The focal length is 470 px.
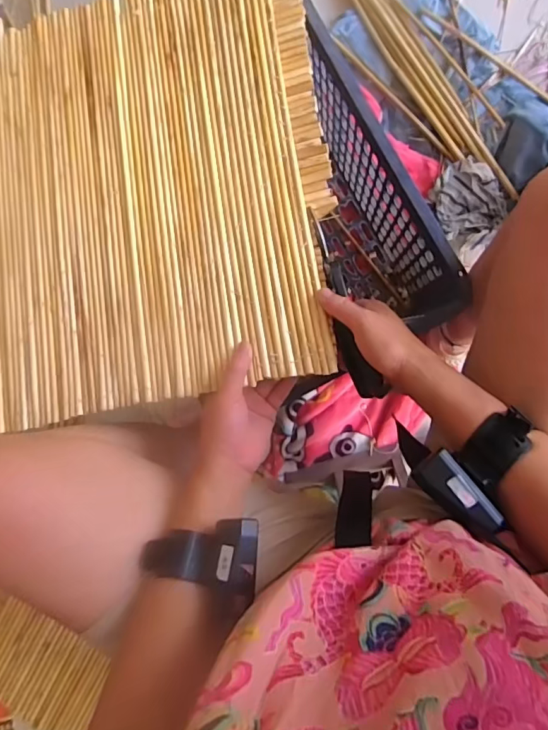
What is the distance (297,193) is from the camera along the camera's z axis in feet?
1.549

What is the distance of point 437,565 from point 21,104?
0.658 m

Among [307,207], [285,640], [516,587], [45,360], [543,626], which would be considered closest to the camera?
[543,626]

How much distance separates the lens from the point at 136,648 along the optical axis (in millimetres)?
397

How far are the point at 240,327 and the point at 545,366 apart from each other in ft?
0.914

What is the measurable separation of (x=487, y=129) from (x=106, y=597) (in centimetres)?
85.1

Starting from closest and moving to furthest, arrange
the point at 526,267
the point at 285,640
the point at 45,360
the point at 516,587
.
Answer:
the point at 516,587
the point at 285,640
the point at 526,267
the point at 45,360

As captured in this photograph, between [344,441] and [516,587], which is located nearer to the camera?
[516,587]

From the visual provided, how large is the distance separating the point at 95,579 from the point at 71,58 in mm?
566

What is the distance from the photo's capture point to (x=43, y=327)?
53.9cm

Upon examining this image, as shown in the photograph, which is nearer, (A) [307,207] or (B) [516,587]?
(B) [516,587]

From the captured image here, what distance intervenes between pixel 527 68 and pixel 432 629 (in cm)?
92.6

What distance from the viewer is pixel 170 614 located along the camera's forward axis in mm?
404

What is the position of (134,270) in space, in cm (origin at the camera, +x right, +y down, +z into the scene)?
(-15.1, -10.7, 51.6)

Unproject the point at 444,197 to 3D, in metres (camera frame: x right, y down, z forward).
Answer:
(0.279, -0.278, 0.726)

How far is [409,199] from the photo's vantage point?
522 mm

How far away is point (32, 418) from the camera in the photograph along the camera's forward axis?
53.6 centimetres

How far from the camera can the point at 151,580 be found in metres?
0.423

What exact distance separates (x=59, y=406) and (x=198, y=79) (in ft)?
1.286

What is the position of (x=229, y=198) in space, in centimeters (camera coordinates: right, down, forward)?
(-4.7, -18.2, 48.9)

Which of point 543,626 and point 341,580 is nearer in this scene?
point 543,626

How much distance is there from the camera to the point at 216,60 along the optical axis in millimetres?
495

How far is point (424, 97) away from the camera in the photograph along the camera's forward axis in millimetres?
754
